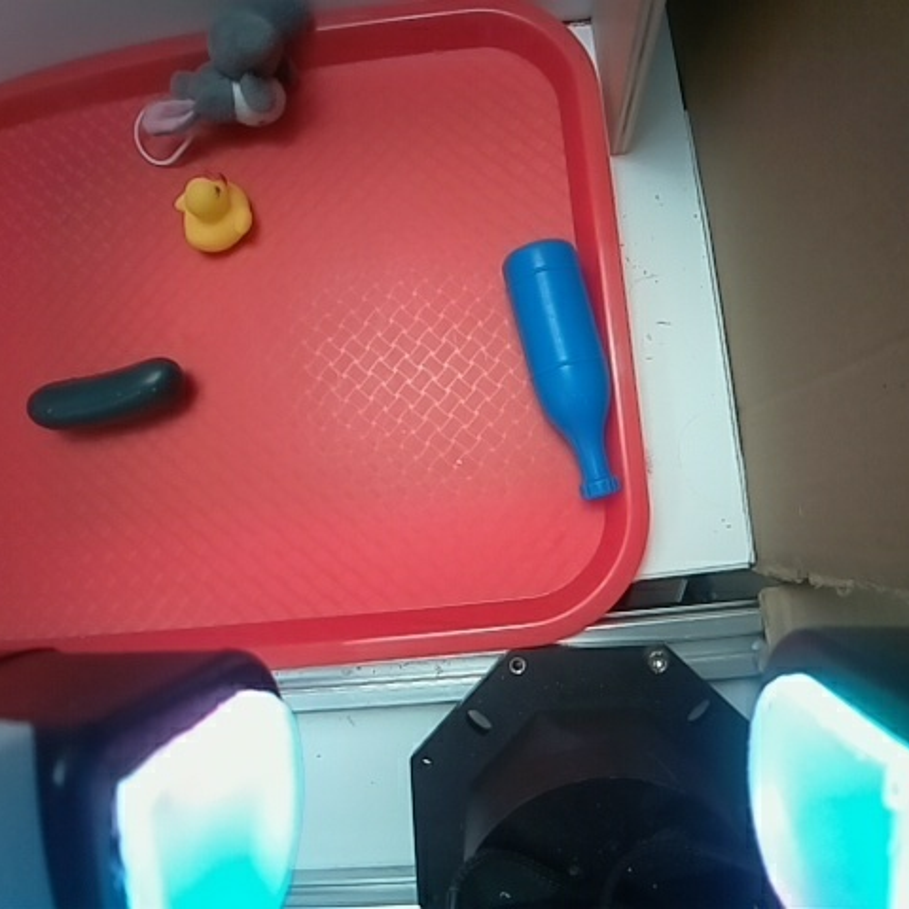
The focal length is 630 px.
What's the minimum gripper opening that fits around the bottle? (in mm) Return JSON.
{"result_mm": 32}

Taking depth into account, what's the distance between the duck at pixel (214, 214) and the bottle at pixel (565, 358)? (in mm) Return JSON.
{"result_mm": 173}

Find the distance between the bottle and the camera. (in mm) Return JSON.
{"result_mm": 260}

Quick one: depth of the duck? (in mm) Return JSON.
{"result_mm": 279}

Tell me how long the bottle is, end to end. (in mm) Return JSON.
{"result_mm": 113}

